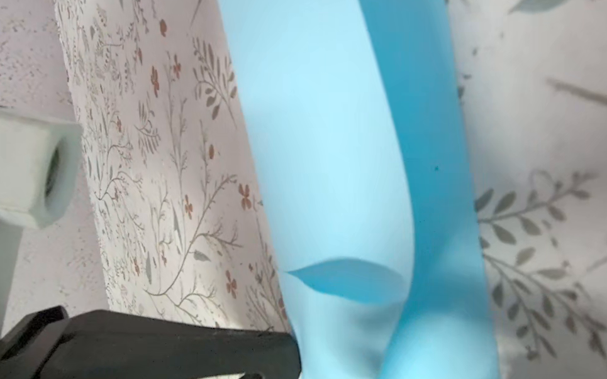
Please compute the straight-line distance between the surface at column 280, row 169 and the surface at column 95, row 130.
40.0 cm.

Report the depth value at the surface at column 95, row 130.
49.5 cm.

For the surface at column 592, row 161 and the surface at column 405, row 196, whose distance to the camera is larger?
The surface at column 405, row 196.

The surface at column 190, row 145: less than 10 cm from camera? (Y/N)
N.

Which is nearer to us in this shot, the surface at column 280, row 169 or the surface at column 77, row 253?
The surface at column 280, row 169.

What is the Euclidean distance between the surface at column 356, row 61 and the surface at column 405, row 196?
3.6 cm.

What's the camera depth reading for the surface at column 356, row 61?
11.3 cm.

